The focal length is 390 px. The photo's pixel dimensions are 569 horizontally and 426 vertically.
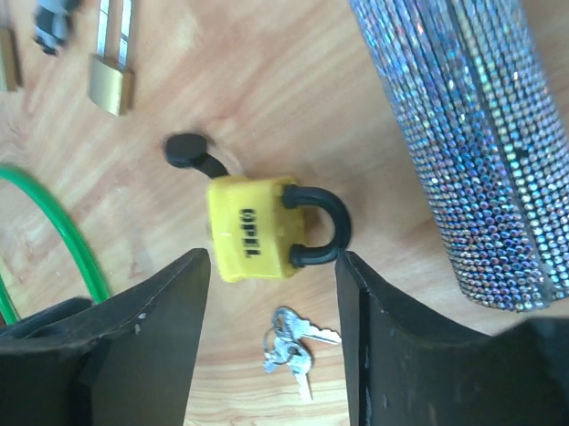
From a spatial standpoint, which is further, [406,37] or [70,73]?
[70,73]

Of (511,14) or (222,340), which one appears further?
(222,340)

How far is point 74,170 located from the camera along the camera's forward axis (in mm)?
298

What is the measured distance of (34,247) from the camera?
39.8cm

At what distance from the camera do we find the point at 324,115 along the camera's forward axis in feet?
0.528

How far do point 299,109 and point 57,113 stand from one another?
215 mm

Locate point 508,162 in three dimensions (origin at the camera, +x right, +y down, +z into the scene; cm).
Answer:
(5.3, -1.2, 9.3)

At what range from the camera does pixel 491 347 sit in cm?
4.0

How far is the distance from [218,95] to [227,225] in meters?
0.066

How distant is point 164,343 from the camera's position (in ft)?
0.330

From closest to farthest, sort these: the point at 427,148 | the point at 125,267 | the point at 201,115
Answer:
the point at 427,148, the point at 201,115, the point at 125,267

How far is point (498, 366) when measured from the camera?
39 millimetres

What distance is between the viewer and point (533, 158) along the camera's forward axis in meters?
0.093

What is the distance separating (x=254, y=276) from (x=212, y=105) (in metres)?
0.088

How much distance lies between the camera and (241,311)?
23.2 cm

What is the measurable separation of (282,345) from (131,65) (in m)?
0.180

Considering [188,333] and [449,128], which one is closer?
[449,128]

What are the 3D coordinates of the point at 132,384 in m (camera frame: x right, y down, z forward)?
(-0.031, 0.035, 0.081)

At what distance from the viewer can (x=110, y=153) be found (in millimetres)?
262

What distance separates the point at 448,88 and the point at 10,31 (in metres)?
0.332

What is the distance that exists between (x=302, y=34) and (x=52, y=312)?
193 mm

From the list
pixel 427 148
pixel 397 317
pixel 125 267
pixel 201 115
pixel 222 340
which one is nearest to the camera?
pixel 397 317

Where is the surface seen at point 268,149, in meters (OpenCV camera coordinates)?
(-0.007, -0.030, 0.183)
